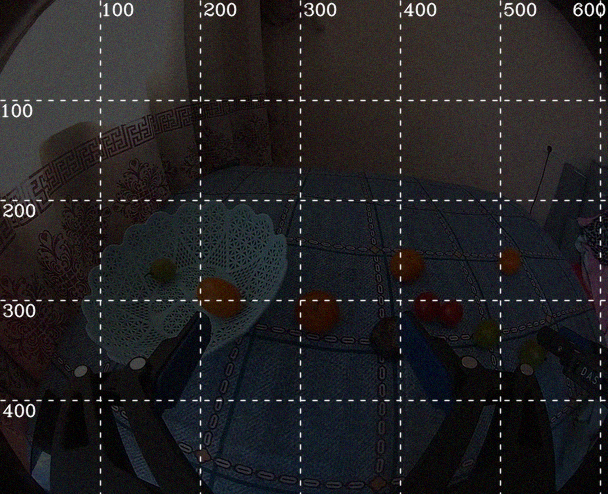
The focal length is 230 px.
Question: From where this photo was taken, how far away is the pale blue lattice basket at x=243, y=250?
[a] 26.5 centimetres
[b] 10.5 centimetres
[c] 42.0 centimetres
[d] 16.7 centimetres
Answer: [a] 26.5 centimetres

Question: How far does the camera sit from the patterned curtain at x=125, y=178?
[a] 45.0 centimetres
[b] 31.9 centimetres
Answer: [b] 31.9 centimetres

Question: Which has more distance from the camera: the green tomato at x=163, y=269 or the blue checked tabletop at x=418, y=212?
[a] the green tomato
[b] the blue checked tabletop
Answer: [b] the blue checked tabletop

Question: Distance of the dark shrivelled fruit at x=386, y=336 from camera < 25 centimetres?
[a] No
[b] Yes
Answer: [b] Yes

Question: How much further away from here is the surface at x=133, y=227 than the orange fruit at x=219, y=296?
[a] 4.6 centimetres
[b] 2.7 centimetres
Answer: [a] 4.6 centimetres

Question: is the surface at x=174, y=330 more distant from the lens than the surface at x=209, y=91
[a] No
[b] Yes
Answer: [a] No

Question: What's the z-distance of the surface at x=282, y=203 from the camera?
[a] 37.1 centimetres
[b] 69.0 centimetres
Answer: [a] 37.1 centimetres

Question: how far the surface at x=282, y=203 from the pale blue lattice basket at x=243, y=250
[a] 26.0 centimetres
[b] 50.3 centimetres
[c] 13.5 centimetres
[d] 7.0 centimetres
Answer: [c] 13.5 centimetres

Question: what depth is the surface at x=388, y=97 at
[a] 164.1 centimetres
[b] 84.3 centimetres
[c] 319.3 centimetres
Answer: [b] 84.3 centimetres

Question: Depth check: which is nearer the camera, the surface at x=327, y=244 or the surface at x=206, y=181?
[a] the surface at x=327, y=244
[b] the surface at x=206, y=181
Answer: [a] the surface at x=327, y=244

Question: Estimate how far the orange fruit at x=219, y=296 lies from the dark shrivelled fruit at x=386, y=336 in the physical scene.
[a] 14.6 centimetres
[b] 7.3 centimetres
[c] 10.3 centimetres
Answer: [a] 14.6 centimetres

